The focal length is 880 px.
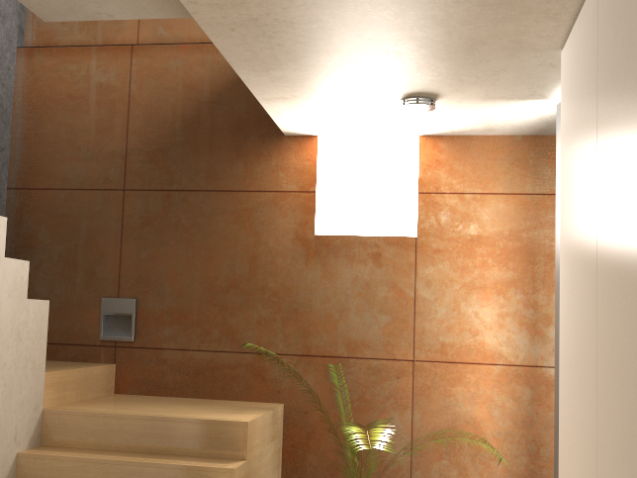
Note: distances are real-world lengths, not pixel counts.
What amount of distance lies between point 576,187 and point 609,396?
2.94 feet

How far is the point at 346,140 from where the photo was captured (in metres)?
5.39

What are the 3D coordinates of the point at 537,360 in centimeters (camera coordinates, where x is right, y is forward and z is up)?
(122, 500, -68)

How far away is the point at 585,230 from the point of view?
2.90 meters

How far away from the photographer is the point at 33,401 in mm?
4194

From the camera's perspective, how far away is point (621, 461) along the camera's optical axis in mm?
2279

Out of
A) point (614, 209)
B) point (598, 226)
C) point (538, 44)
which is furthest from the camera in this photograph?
point (538, 44)

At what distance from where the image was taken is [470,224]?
5117 mm

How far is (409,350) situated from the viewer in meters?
5.09

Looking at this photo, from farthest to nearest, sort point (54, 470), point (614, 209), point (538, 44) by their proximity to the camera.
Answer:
point (54, 470) → point (538, 44) → point (614, 209)

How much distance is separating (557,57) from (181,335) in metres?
2.76

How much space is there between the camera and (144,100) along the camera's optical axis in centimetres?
545

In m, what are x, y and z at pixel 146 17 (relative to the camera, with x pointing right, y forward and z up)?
(-0.82, 4.14, 1.06)

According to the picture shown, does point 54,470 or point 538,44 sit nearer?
point 538,44

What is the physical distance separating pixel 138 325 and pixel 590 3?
3.38 meters

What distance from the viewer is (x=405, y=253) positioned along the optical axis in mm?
5147

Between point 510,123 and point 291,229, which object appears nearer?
point 510,123

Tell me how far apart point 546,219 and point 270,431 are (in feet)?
6.43

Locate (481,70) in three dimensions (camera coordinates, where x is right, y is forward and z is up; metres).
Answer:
(0.71, 3.87, 0.73)

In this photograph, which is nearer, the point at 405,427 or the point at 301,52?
the point at 301,52

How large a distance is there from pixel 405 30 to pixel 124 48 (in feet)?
8.81

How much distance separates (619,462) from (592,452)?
0.39 meters

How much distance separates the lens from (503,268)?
5.07 metres
